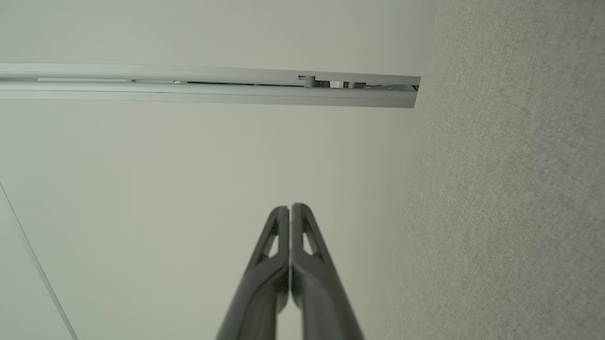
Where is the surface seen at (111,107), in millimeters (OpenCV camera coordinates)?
(-411, -135, 679)

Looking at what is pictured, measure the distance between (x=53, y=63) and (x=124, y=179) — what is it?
279mm

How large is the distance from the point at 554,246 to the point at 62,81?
2.728 feet

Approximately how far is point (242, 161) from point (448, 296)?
560mm

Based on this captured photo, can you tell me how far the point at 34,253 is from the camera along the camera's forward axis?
831 mm

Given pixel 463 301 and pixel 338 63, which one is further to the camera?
pixel 338 63

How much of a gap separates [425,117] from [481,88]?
0.106 meters

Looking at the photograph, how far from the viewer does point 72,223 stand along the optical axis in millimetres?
795

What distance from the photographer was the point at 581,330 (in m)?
0.150

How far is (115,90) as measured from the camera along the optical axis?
66.0cm

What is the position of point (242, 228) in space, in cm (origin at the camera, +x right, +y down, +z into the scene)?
(-15.7, 15.2, 82.3)

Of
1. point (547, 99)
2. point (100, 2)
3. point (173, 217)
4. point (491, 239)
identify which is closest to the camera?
point (547, 99)

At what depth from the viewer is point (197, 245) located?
840 millimetres

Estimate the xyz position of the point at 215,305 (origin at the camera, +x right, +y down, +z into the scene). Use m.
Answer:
(-0.261, 0.405, 0.935)

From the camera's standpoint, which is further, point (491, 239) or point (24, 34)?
point (24, 34)

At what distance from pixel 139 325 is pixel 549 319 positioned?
3.604ft

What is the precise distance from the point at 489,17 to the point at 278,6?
0.452 m

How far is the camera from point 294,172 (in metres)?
0.761

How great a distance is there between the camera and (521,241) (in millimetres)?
193

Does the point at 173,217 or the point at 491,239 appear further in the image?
the point at 173,217

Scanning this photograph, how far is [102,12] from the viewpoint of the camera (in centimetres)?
60.6

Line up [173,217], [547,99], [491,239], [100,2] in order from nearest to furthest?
[547,99] < [491,239] < [100,2] < [173,217]

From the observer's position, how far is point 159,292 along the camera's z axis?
90.6cm
